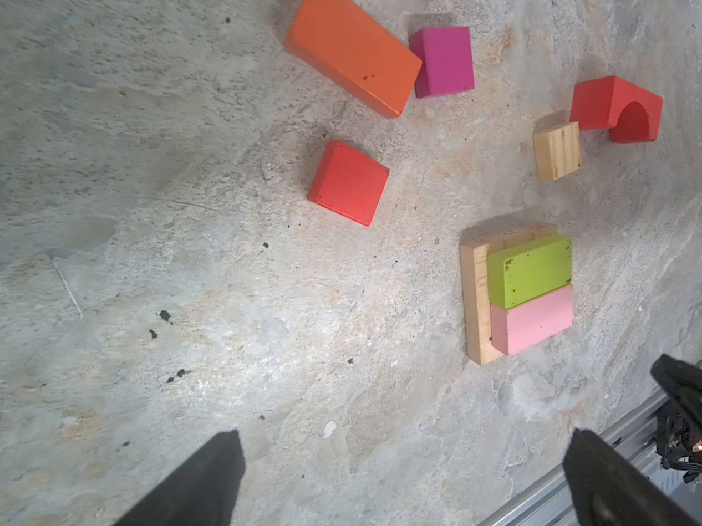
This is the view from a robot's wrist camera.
Question: If a cord tied at the lens exactly reached the orange brick @ x=344, y=43, would it be too short for the small tan block @ x=558, y=152?
A: yes
B: no
Answer: A

Question: Which appears later when sweeping across the photo from right to left, the magenta cube @ x=440, y=45 or the small tan block @ x=558, y=152?
A: the magenta cube
B: the small tan block
Answer: A

Question: If this shot were printed on clear film and looked at from the back, would the small tan block @ x=558, y=152 appear on the right or left of the magenta cube @ x=440, y=45?
A: left
B: right
Answer: A

